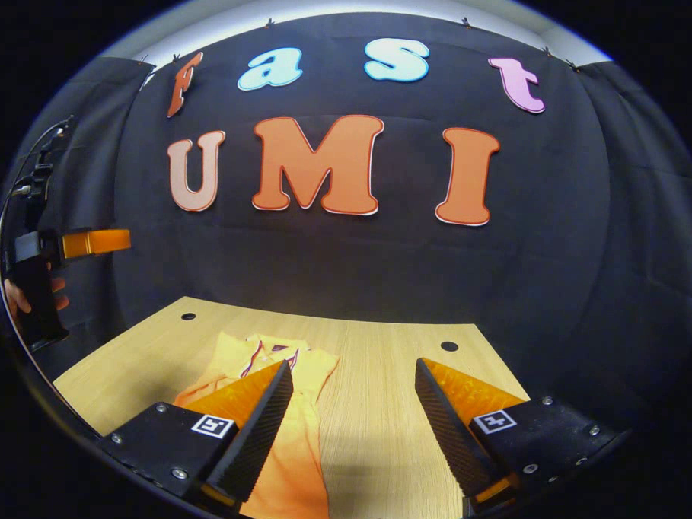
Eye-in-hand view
Prompt: Next: the shirt located at (285,431) or the spot at (407,297), which is closer to the camera?
Response: The shirt located at (285,431)

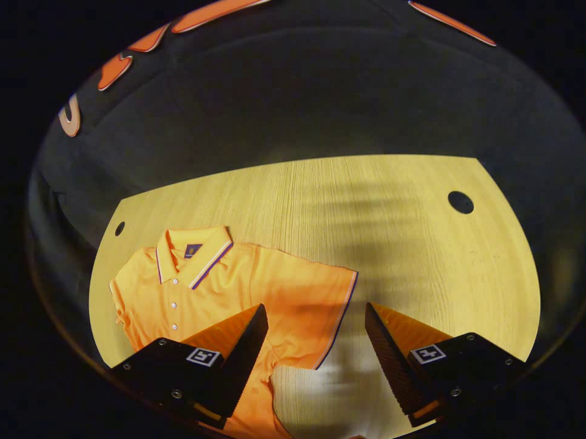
Prompt: Next: the spot at (310,136) or the orange polo shirt located at (213,286), which is closer to the camera?
Response: The orange polo shirt located at (213,286)

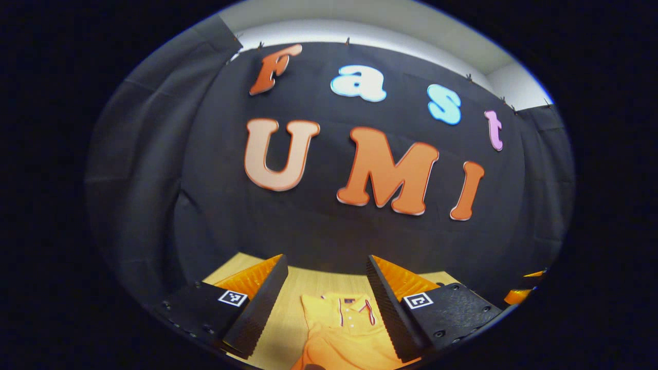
Prompt: Next: the spot at (238,276) or the spot at (201,167), which is closer to the camera?
Response: The spot at (238,276)

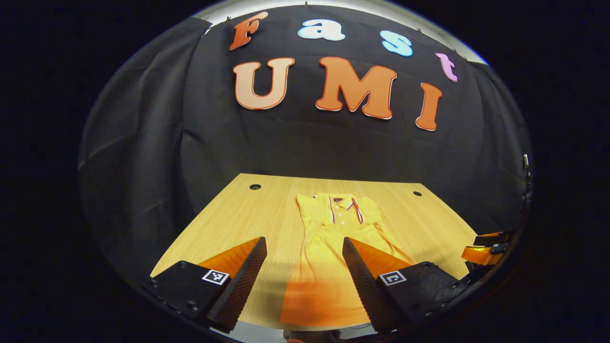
Prompt: Next: the desk located at (224,219) or the spot at (260,247), which is closer to the camera?
Response: The spot at (260,247)

